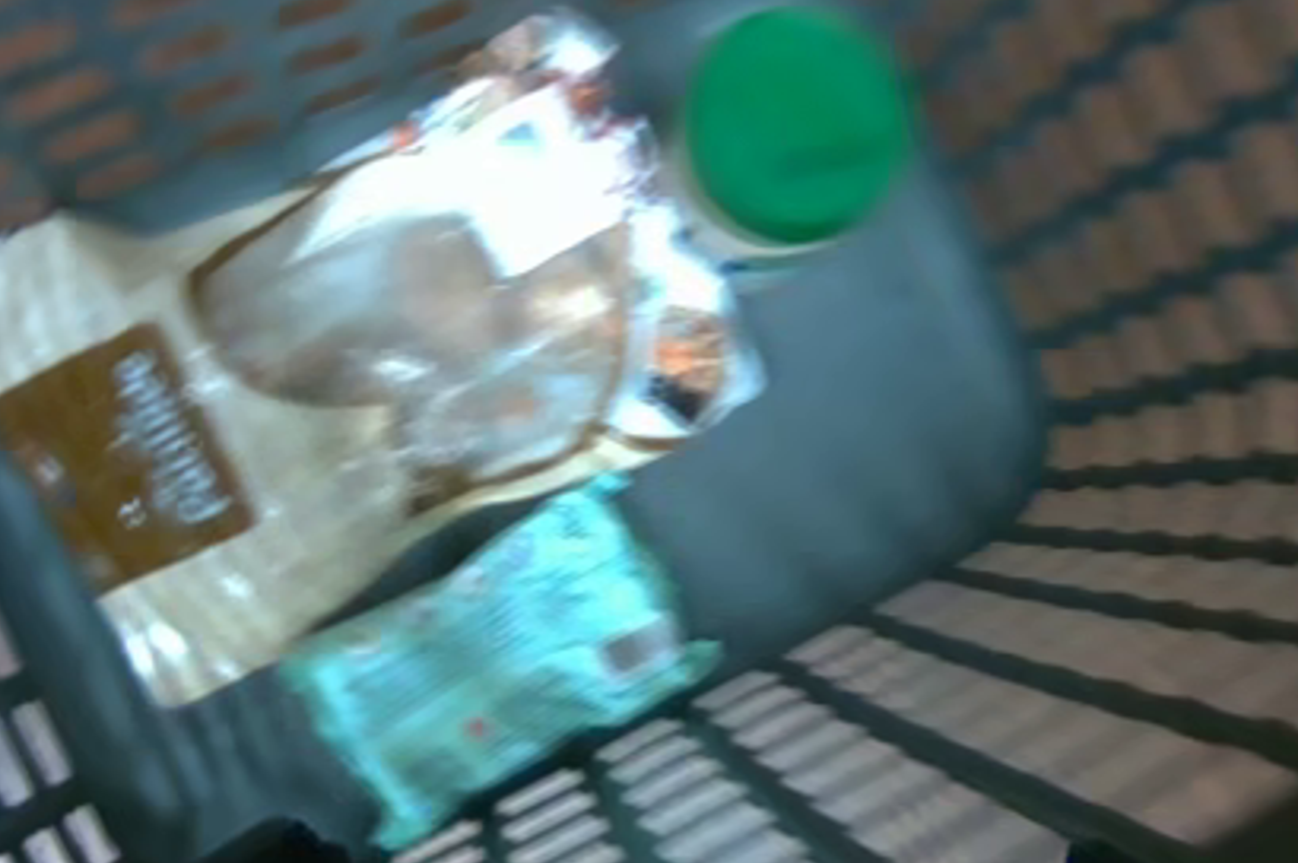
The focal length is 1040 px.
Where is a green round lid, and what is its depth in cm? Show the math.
Location: (794, 103)
Edge pixels: (798, 11), (798, 242)
Size in the image = 242 - 11 = 231 px
Actual size ~ 6.8 cm
Depth = focal length * actual size / size in the image = 1040 * 6.8 / 231 = 30.6 cm
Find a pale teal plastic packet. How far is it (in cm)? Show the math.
Location: (528, 655)
Edge pixels: (340, 753), (659, 569)
Size in the image = sqrt((659 - 340)**2 + (753 - 569)**2) = 368 px
Actual size ~ 11.8 cm
Depth = focal length * actual size / size in the image = 1040 * 11.8 / 368 = 33.3 cm
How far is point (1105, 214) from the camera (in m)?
0.331
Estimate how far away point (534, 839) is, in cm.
29.3
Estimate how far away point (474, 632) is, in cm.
33.5
